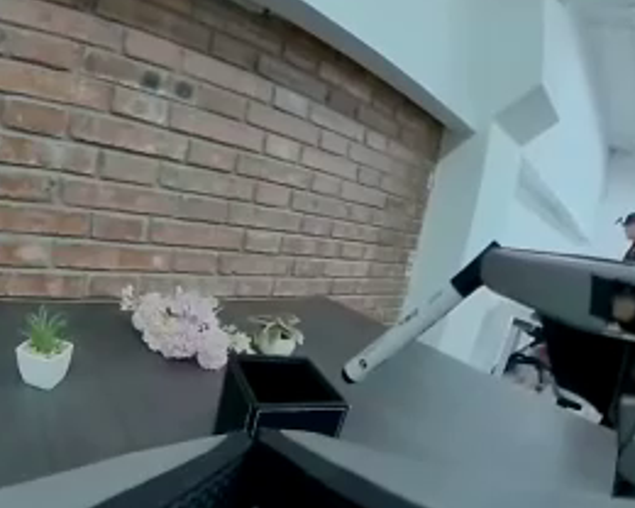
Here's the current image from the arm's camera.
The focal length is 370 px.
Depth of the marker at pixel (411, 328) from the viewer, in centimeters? 23.5 cm
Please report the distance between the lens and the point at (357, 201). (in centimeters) 114.3 cm
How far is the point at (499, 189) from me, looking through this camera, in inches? 57.3 in
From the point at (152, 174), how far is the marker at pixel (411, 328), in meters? 0.617 m
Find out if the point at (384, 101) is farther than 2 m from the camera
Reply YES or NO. NO
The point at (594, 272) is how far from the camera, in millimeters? 160 mm
